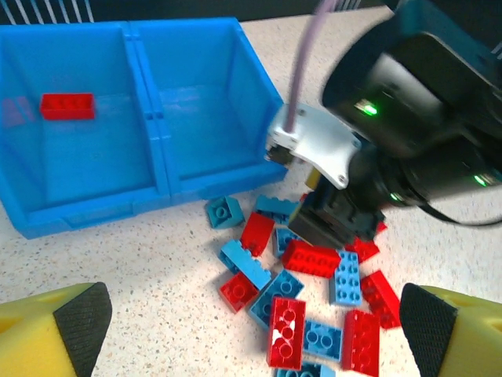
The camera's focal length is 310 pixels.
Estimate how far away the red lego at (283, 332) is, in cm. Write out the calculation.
Physical size ≈ 3.5 cm
Edge pixels: (269, 331), (304, 335)
Size in the image = √((304 − 269)² + (335 − 331)²) = 35 px
Depth = focal length × physical size ÷ size in the image = 310 × 3.5 ÷ 35 = 31.0 cm
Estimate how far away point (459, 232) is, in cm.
45.7
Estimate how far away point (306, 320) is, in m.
0.329
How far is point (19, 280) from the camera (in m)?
0.319
